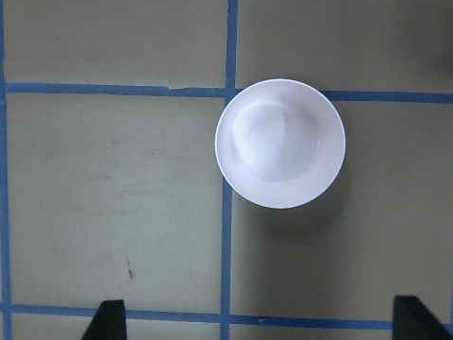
> Can you tell how far the pink bowl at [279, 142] is from the camera?
about 44.6 centimeters
> If you want to line up with the pink bowl, is it a left or a right move?
right
> In this wrist-cam shot, should you move up or down to point straight at the pink bowl?
up
